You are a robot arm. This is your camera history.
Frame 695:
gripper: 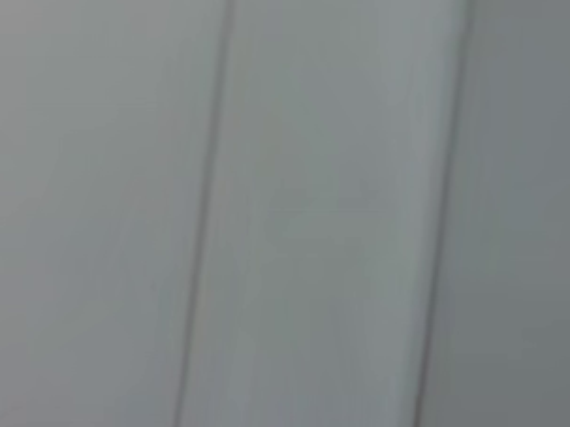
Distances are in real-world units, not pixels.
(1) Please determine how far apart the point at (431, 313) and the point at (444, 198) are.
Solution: 97 millimeters
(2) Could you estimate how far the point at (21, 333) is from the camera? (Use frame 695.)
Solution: 519 millimeters
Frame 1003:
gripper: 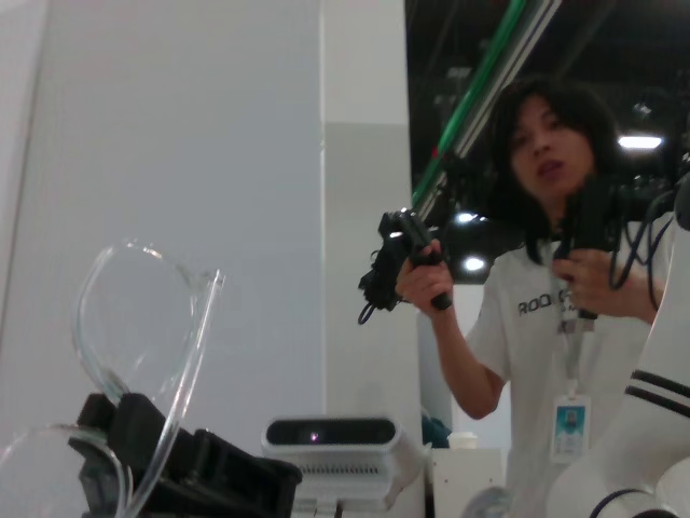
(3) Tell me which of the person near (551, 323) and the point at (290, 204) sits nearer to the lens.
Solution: The point at (290, 204)
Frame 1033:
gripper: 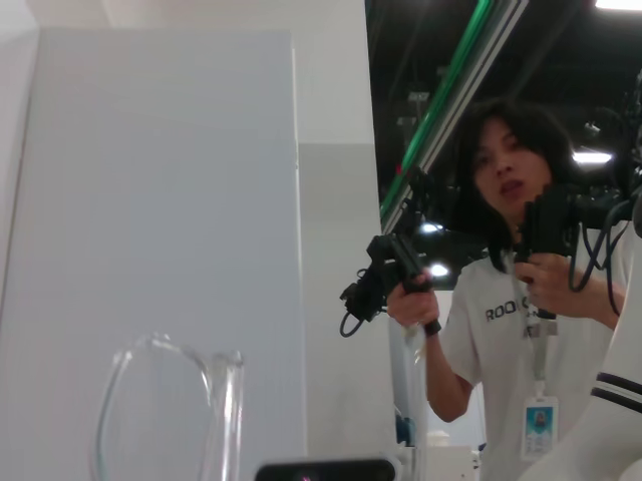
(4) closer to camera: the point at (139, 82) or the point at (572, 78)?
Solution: The point at (139, 82)
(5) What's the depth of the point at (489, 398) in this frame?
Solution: 1127 millimeters
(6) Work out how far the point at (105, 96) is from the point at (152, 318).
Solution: 334 millimeters
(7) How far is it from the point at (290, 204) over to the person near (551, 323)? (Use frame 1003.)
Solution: 523 millimeters
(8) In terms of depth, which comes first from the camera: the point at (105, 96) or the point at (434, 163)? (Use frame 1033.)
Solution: The point at (105, 96)
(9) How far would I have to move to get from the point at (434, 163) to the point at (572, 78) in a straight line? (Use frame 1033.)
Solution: 1201 millimeters
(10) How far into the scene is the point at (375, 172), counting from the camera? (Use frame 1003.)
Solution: 1977 millimeters
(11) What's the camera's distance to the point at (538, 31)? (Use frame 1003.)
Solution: 3659 millimeters
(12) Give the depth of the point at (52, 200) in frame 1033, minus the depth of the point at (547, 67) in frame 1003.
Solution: -4024 millimeters
